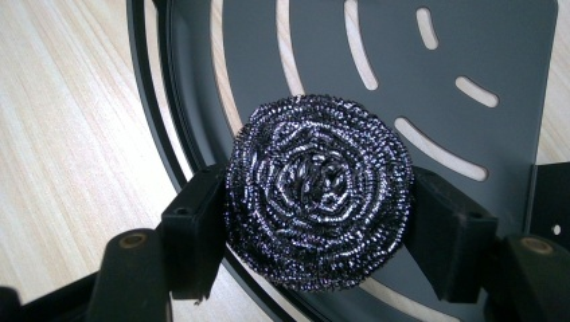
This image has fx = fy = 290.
(1) The point at column 457, row 270 from the point at column 128, row 95, distance? Use centimeters.
Solution: 18.6cm
(2) The point at column 420, row 150 or the point at column 324, row 187: which one is farther away from the camera?
Solution: the point at column 420, row 150
(3) Between the point at column 459, row 19 and the point at column 374, row 297, what's the distance? Use centimeters.
Solution: 15.9cm
(4) When you look at this photo, can you tell me which of the two, the point at column 374, row 297 or the point at column 457, row 270, is positioned farther away from the camera that took it?
Solution: the point at column 374, row 297
(5) What depth would a depth sensor at the camera report for the point at column 128, row 95? Use centimeters.
Solution: 17.7cm
